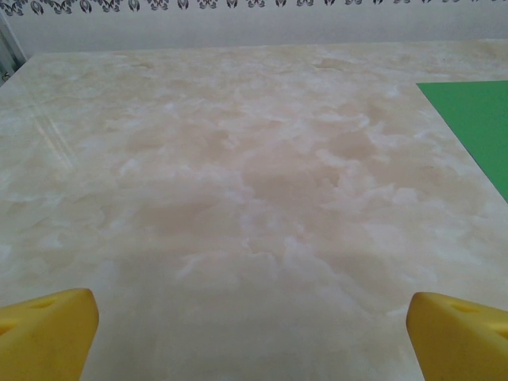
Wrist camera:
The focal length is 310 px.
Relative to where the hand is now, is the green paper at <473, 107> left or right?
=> I'd say right.
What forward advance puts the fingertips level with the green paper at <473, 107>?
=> 22.4 cm forward.
